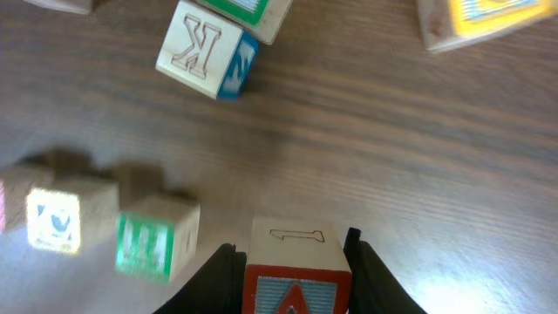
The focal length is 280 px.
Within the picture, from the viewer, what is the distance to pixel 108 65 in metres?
0.155

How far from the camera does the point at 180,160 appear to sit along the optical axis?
0.516ft

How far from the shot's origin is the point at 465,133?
0.133 meters

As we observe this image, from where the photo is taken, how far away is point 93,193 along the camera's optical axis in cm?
15.3

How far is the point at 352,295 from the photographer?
0.244ft

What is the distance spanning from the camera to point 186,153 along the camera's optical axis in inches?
6.14

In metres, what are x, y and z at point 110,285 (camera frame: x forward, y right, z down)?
(0.180, -0.107, 0.083)

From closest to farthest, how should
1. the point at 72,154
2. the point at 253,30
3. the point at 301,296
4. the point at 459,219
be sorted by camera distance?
the point at 301,296, the point at 253,30, the point at 459,219, the point at 72,154

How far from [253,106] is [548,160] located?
0.463 ft

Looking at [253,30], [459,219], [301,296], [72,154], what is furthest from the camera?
[72,154]

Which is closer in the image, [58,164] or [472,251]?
[472,251]

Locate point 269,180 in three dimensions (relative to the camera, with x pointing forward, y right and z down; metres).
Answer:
(0.151, -0.004, 0.013)

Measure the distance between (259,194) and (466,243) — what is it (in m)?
0.108

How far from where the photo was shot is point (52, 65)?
0.160 meters

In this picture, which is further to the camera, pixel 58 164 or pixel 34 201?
pixel 58 164

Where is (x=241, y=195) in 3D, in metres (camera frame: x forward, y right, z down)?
(0.155, -0.019, 0.022)

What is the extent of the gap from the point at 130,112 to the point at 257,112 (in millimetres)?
73

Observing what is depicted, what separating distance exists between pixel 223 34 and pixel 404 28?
0.271 ft

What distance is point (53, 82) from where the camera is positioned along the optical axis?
0.161 metres

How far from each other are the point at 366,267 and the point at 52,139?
0.188m

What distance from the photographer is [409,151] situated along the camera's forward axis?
0.453ft

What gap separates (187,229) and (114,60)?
3.94 inches
